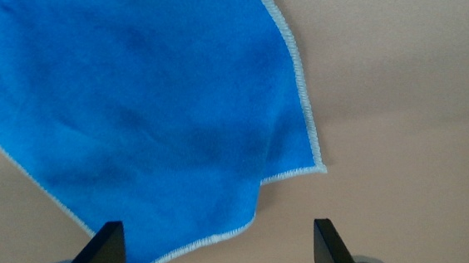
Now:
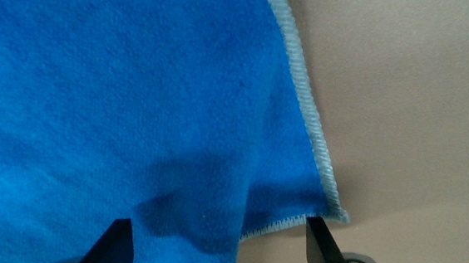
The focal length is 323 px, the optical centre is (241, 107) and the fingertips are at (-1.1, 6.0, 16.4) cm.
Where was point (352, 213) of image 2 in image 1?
[329, 166]
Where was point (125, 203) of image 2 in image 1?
[191, 156]
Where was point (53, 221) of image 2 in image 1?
[145, 166]
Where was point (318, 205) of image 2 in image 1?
[308, 162]
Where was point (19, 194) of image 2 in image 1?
[128, 147]
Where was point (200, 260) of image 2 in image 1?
[237, 189]
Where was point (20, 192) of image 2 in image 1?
[129, 146]
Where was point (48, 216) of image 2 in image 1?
[142, 163]
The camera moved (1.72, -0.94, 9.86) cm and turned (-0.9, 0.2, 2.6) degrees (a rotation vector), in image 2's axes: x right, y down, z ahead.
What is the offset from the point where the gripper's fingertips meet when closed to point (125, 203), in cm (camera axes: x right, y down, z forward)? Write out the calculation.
Same point in image 1: (191, 156)
Lens distortion: small
Without the rotation = (191, 156) rotated by (0.9, -0.2, -2.6) degrees = (192, 153)
Disparity in x = 192 − 125 = 67 px
Pixels from centre = 192 − 241 = -49 px
Depth = (focal length × move right − pixels from centre × move ahead) ÷ disparity = (323 × 1.72 − (-49) × 9.86) ÷ 67 = (555.56 − (-483.14)) ÷ 67 = 1038.7 ÷ 67 = 15.5 cm
Right of the camera = (x − centre x) × depth ÷ focal length = (125 − 241) × 15.5 ÷ 323 = -5.6 cm
Down from the camera = (y − centre y) × depth ÷ focal length = (203 − 107) × 15.5 ÷ 323 = 4.6 cm
From the fingertips = (right, down, depth) − fingertips = (-5.6, 4.6, 15.5) − (-1.1, 6.0, 16.4) = (-4.5, -1.4, -0.9) cm
Would the fingertips close on that exact spot? maybe
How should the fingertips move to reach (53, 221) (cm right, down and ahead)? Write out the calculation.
Same point in image 1: (145, 166)
Lens distortion: small
Without the rotation = (145, 166) rotated by (0.9, -0.2, -2.6) degrees = (147, 165)
Disparity in x = 147 − 53 = 94 px
Pixels from centre = 147 − 241 = -94 px
Depth = (focal length × move right − pixels from centre × move ahead) ÷ disparity = (323 × 1.72 − (-94) × 9.86) ÷ 94 = (555.56 − (-926.84)) ÷ 94 = 1482.4 ÷ 94 = 15.8 cm
Right of the camera = (x − centre x) × depth ÷ focal length = (53 − 241) × 15.8 ÷ 323 = -9.2 cm
Down from the camera = (y − centre y) × depth ÷ focal length = (221 − 107) × 15.8 ÷ 323 = 5.6 cm
From the fingertips = (right, down, depth) − fingertips = (-9.2, 5.6, 15.8) − (-1.1, 6.0, 16.4) = (-8.1, -0.4, -0.6) cm
Would the fingertips close on that exact spot? no
